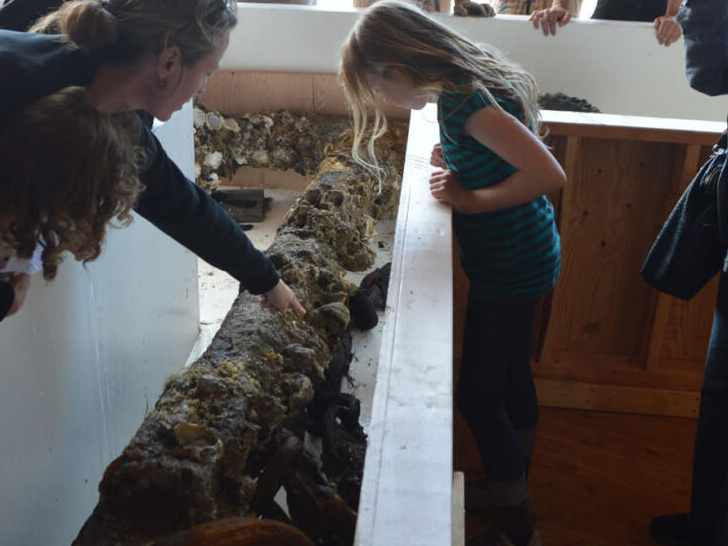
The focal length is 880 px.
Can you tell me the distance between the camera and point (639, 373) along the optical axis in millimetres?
2821

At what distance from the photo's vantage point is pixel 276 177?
3.67 m

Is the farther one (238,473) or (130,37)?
(238,473)

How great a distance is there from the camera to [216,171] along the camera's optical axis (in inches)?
139

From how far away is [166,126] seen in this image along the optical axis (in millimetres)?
2314

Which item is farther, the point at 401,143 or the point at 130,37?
the point at 401,143

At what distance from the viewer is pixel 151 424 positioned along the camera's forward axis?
158 cm

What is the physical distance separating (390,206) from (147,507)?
76.5 inches

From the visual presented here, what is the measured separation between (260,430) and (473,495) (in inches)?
33.4

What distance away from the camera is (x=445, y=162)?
209 centimetres

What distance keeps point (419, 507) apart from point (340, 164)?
1.93 meters

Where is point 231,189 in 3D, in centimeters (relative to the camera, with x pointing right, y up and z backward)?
(-54, 34, -357)

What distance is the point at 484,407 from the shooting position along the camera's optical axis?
207 centimetres

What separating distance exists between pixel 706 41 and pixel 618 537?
1.27 meters

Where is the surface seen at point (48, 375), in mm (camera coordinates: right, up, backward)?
(-604, -196, -1661)

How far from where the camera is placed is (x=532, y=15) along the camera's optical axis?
361 cm

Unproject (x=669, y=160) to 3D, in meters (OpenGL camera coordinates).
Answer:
(0.88, 0.33, -2.59)

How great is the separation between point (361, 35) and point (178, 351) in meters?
1.27

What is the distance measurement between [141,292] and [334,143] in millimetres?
1335

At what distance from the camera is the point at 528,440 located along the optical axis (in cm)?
226

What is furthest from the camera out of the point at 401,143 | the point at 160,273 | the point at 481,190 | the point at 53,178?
the point at 401,143

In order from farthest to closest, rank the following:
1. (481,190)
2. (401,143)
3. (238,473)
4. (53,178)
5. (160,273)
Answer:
(401,143) > (160,273) > (481,190) > (238,473) > (53,178)

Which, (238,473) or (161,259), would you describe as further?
(161,259)
